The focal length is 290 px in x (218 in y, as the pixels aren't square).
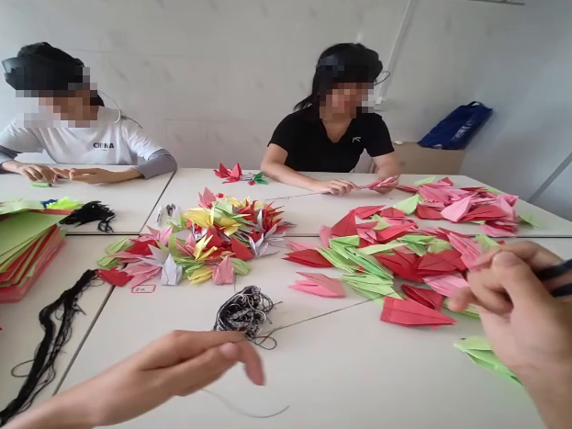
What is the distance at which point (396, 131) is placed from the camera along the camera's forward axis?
7.490ft

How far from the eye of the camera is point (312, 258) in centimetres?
60.0

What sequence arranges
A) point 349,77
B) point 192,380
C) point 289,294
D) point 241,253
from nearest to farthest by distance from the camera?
point 192,380 < point 289,294 < point 241,253 < point 349,77

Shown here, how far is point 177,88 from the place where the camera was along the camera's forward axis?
1751mm

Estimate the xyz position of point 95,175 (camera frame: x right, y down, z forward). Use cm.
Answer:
(-57.8, -15.3, 87.1)

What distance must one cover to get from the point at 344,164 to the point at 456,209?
563mm

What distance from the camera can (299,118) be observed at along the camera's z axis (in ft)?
4.03

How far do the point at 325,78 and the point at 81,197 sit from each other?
3.263ft

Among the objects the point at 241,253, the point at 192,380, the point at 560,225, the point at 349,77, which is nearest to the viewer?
the point at 192,380

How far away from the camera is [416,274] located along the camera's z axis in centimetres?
54.2

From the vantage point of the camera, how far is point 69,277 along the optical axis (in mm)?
490

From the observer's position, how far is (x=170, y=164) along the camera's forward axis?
1.11 m

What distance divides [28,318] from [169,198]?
537 mm

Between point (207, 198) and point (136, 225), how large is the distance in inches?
7.62

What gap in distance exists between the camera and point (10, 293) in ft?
1.35

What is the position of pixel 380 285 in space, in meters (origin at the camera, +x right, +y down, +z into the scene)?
(0.170, 0.173, 0.522)

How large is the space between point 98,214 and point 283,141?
0.81 meters

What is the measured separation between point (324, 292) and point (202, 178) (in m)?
0.78

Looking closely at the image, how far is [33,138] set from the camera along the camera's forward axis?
41.60 inches

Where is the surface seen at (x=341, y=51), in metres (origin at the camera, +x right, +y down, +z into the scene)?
(0.168, -0.663, 1.020)

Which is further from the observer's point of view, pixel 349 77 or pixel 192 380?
pixel 349 77

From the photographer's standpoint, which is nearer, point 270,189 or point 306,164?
point 270,189
